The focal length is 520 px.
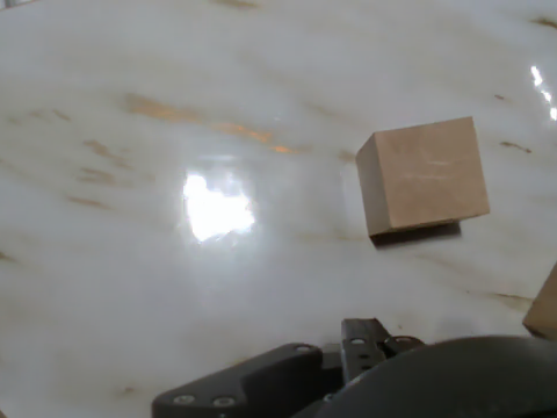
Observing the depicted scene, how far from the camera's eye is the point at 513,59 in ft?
1.247

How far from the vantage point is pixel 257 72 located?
1.211ft

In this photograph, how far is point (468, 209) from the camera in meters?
0.302

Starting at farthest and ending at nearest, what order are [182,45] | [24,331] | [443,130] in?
1. [182,45]
2. [24,331]
3. [443,130]

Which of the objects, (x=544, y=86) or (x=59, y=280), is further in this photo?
(x=544, y=86)

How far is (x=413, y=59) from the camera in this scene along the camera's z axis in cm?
37.6

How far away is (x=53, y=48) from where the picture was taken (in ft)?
1.195

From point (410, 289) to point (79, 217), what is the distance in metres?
0.227

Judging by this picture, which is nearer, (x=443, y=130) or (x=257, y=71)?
(x=443, y=130)

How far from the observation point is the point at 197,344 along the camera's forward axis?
34.2 cm

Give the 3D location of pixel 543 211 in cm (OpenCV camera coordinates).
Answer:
(18.4, 0.2, 36.7)

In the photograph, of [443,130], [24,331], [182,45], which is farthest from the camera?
[182,45]

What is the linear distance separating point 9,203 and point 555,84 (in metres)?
0.387

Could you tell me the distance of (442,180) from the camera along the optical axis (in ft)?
0.995

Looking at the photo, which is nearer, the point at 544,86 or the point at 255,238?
the point at 255,238

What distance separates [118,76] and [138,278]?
14.0 cm

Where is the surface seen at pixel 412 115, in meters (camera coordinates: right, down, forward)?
(0.094, -0.066, 0.371)

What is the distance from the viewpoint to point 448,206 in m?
0.302

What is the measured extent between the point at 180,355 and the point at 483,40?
12.01 inches

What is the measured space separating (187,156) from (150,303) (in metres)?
0.102

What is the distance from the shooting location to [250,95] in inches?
14.44

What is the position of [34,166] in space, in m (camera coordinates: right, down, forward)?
(-0.164, -0.028, 0.352)

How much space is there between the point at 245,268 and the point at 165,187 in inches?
3.05
